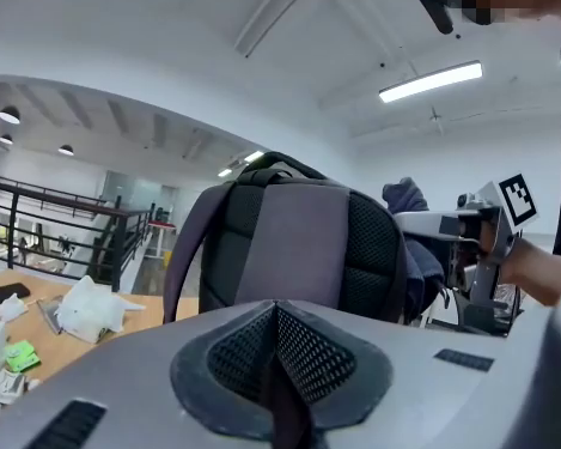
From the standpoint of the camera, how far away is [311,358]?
3.05 inches

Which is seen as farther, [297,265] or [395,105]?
[395,105]

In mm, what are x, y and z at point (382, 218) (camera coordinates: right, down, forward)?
(84, -4, 140)

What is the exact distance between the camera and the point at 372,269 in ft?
0.460

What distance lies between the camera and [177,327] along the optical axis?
73mm

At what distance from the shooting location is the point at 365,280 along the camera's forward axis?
141 millimetres

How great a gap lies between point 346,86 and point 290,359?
3339 millimetres

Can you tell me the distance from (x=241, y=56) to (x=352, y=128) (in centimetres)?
246.0

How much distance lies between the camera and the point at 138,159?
460.4 centimetres

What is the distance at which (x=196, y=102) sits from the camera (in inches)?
69.16

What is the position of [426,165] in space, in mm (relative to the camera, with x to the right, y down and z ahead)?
(2494, -957, 2519)

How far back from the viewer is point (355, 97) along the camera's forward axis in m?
2.290

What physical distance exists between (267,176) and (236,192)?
53 mm

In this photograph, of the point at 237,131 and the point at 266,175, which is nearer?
the point at 266,175

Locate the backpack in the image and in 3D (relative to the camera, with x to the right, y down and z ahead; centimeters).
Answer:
(297, 255), at (1.2, 2.3, 13.2)

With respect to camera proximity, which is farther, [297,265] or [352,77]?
[352,77]

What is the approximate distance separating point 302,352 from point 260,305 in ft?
0.115

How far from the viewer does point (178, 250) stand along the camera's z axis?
0.252 metres
